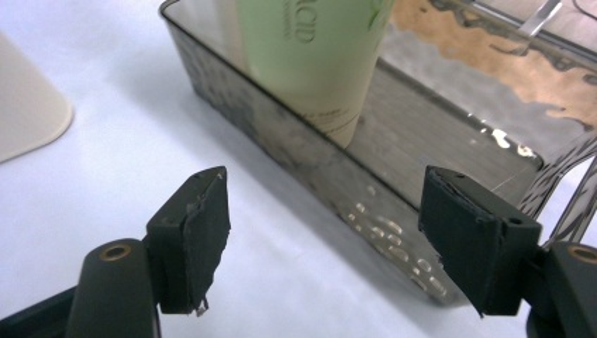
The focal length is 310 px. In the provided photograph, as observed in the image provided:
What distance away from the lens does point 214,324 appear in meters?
0.18

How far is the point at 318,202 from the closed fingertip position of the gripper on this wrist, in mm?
107

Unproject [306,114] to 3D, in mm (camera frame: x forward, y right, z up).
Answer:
(173, 5, 30)

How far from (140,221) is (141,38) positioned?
7.57 inches

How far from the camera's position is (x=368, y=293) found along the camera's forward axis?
190 mm

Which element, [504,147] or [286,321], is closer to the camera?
[286,321]

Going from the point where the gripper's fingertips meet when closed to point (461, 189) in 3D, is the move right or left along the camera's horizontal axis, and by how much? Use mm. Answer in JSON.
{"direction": "right", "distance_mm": 36}

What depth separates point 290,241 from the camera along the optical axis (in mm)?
204

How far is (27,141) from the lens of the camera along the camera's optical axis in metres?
0.23

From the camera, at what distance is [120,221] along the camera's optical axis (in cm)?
20.9

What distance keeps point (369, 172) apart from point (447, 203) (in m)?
0.06

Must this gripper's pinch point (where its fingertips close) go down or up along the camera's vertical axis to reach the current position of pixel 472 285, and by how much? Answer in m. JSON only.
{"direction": "down", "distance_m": 0.023}

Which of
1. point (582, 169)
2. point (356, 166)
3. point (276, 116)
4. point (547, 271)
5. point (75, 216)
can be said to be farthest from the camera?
point (582, 169)

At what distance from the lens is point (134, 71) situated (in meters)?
0.28

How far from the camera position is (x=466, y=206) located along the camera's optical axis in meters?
0.08

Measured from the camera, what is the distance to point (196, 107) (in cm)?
25.8

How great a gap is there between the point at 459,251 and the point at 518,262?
1.5 centimetres

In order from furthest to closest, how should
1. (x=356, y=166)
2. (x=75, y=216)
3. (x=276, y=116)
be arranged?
1. (x=75, y=216)
2. (x=276, y=116)
3. (x=356, y=166)

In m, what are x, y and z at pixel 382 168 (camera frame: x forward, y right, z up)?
(0.232, 0.064, 0.000)

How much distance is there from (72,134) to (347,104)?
0.22 m

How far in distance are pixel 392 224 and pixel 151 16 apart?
0.32 meters

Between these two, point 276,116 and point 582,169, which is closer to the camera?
point 276,116

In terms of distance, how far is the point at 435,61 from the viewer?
0.25 meters

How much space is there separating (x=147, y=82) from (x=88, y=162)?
86mm

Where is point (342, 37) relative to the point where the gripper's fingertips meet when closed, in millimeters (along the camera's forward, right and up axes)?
(18, 10, 63)

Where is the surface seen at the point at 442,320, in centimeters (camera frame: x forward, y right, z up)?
(18.3, 8.7, -9.2)

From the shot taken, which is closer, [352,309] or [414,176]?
[352,309]
